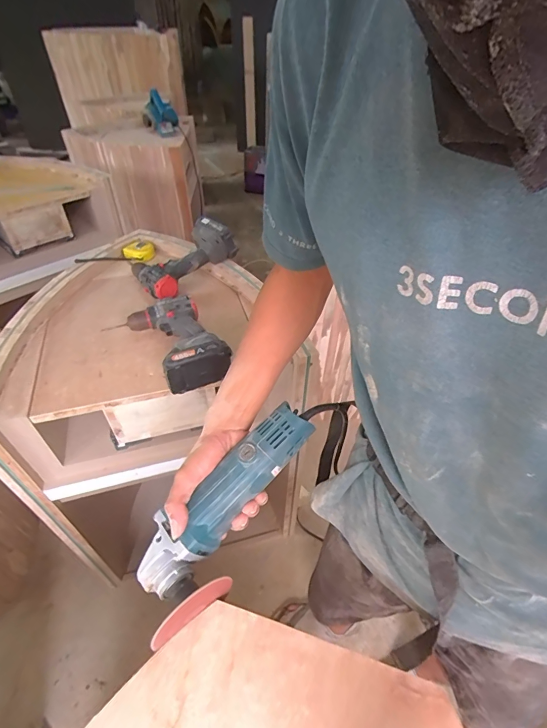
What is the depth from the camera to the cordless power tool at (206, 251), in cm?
88.9
